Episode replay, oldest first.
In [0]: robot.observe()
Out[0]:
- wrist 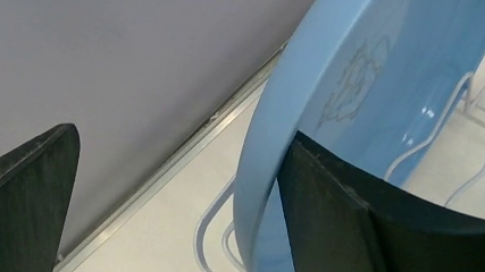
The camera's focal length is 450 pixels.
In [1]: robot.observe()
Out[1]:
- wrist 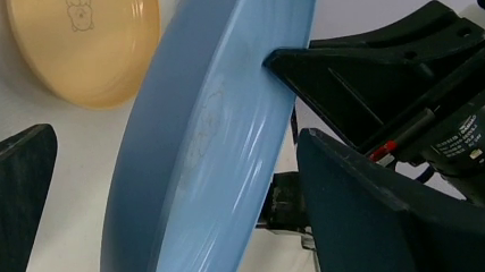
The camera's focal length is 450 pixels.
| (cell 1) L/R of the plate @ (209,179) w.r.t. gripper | right |
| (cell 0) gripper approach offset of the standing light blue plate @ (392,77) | 2.5 inches |
